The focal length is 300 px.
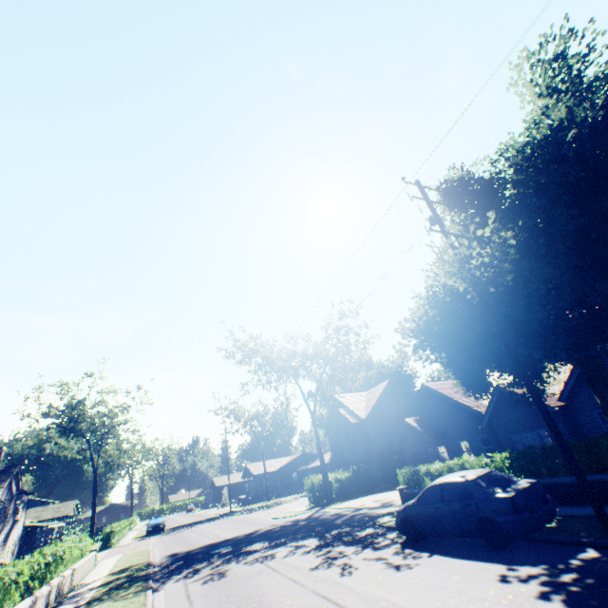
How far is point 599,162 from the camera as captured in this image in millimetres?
7961

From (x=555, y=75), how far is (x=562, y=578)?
13.6m

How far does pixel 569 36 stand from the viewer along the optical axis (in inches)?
356

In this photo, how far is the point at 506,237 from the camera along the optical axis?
9.68 meters

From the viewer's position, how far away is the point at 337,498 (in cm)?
2712

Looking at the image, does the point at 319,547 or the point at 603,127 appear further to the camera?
the point at 319,547

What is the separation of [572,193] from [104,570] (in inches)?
1097

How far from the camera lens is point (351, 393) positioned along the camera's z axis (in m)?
42.8

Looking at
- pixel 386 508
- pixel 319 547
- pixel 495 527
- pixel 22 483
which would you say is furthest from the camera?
pixel 22 483

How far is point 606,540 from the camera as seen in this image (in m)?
6.60

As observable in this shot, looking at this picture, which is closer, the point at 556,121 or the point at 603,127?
the point at 603,127

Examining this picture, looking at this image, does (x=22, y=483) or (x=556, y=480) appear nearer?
(x=556, y=480)

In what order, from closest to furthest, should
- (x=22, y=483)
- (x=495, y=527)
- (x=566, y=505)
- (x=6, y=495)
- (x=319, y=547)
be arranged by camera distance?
(x=495, y=527) < (x=566, y=505) < (x=319, y=547) < (x=6, y=495) < (x=22, y=483)

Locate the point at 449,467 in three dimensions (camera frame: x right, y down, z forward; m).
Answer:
(6.95, 7.81, 14.48)

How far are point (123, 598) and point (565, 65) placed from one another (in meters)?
22.6

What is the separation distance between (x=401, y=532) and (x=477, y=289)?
8.62 m

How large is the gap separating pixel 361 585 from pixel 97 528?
79032 millimetres

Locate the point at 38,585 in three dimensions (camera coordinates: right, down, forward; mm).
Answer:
(-10297, 10923, 11789)

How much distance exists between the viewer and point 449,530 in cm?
890

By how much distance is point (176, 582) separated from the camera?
37.7 ft

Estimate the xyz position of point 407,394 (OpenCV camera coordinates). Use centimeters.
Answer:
(1370, 1206, 4041)

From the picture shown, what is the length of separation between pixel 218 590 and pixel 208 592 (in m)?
0.32

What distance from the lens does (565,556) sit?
655 cm
